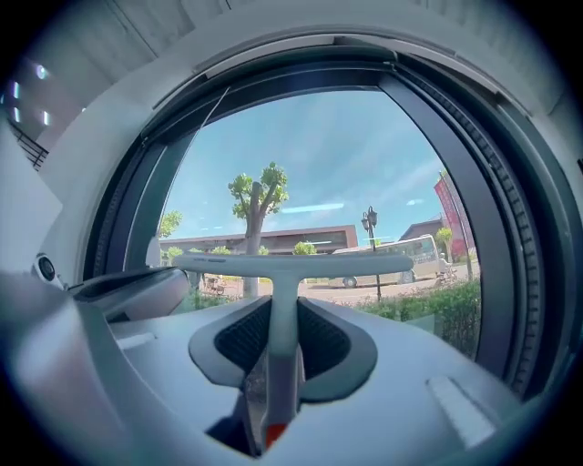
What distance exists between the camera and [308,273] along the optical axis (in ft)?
0.355

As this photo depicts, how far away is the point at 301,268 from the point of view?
0.358 feet

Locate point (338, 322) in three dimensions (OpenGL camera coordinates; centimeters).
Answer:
(2.8, -5.2, -6.6)

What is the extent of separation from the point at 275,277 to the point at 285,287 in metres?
0.012

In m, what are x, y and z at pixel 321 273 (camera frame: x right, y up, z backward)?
(0.027, -0.035, -0.107)

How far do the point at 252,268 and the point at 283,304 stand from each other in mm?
39

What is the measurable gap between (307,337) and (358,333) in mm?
47

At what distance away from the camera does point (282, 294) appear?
10.4 cm

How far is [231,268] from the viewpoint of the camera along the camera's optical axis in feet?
0.378

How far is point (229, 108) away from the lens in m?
0.318

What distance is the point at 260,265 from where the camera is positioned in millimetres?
113

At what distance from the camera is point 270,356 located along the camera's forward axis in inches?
3.43

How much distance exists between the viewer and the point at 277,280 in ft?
0.355

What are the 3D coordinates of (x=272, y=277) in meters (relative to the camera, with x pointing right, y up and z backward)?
(-0.012, -0.038, -0.109)

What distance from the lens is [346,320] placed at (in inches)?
2.62
